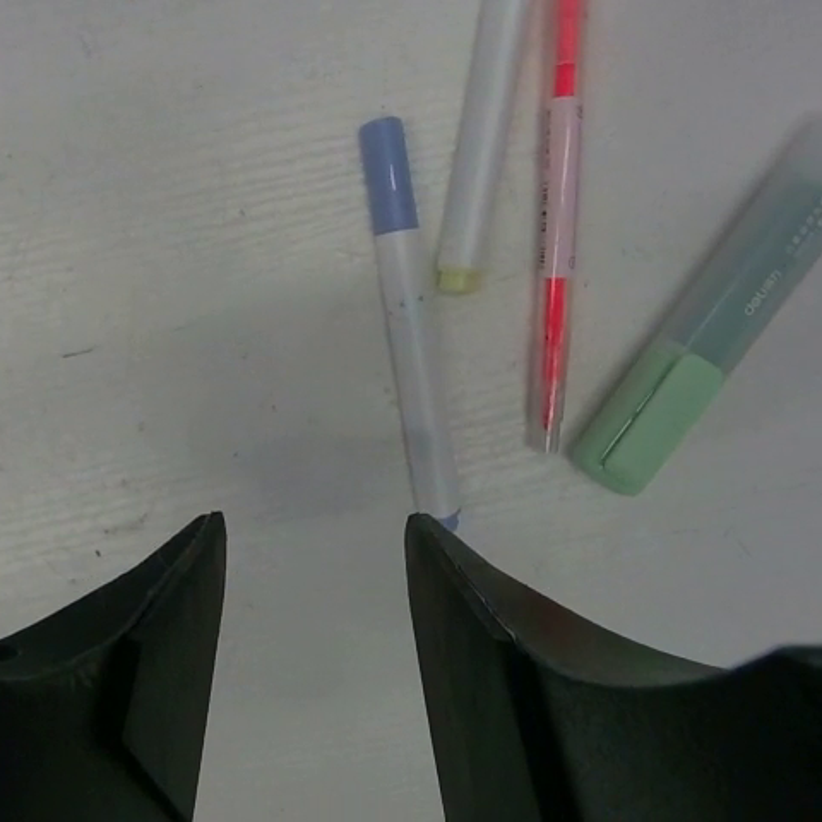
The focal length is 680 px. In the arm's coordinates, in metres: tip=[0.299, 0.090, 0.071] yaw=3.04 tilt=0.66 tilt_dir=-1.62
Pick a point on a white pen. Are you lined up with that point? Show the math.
White pen: at (403, 261)
Spot straight below the gripper: (324, 435)
Error right in the picture ≈ 0.023 m
Error up in the picture ≈ 0.053 m
Picture right, in the arm's axes = (cos(yaw), sin(yaw)) = (cos(3.04), sin(3.04)) = (-0.995, 0.101)
Picture up, in the arm's axes = (-sin(yaw), cos(yaw)) = (-0.101, -0.995)
Move = error right × picture right + error up × picture up = 0.023 × (-0.995, 0.101) + 0.053 × (-0.101, -0.995) = (-0.028, -0.050) m
Goal = tip + move = (0.299, 0.090) + (-0.028, -0.050) = (0.271, 0.040) m
Length of the move = √((-0.028)² + (-0.050)²) = 0.057 m
Lined up (within 0.02 m)? 0.057 ≥ 0.02, so no
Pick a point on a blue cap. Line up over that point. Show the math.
Blue cap: at (384, 154)
Spot straight below the gripper: (324, 435)
Error right in the picture ≈ 0.017 m
Error up in the picture ≈ 0.082 m
Picture right, in the arm's axes = (cos(yaw), sin(yaw)) = (cos(3.04), sin(3.04)) = (-0.995, 0.101)
Picture up, in the arm's axes = (-sin(yaw), cos(yaw)) = (-0.101, -0.995)
Move = error right × picture right + error up × picture up = 0.017 × (-0.995, 0.101) + 0.082 × (-0.101, -0.995) = (-0.025, -0.080) m
Goal = tip + move = (0.299, 0.090) + (-0.025, -0.080) = (0.274, 0.010) m
Length of the move = √((-0.025)² + (-0.080)²) = 0.084 m
Lined up to begin with (within 0.02 m)? 0.084 ≥ 0.02, so no
